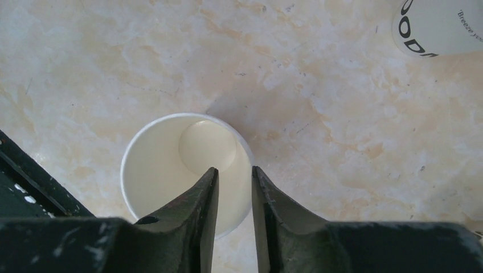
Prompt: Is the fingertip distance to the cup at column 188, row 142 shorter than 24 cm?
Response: Yes

